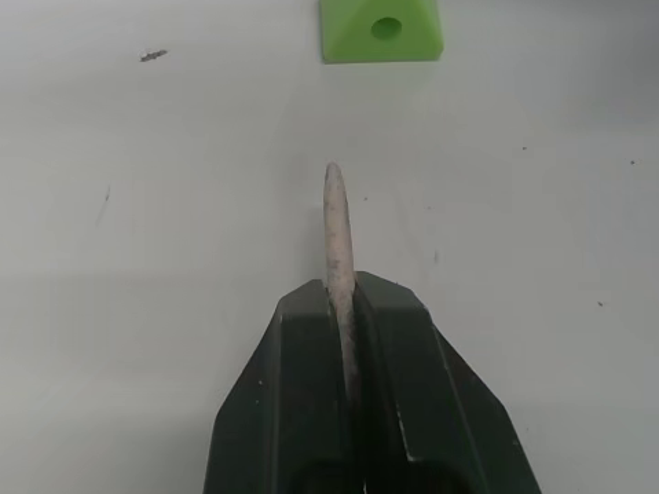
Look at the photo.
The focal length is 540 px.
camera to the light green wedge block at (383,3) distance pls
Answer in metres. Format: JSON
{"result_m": 0.129}

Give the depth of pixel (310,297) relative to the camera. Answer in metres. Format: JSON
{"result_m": 0.085}

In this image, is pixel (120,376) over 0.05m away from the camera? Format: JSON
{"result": true}

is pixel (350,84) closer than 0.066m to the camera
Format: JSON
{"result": false}

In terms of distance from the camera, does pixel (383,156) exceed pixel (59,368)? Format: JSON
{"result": true}

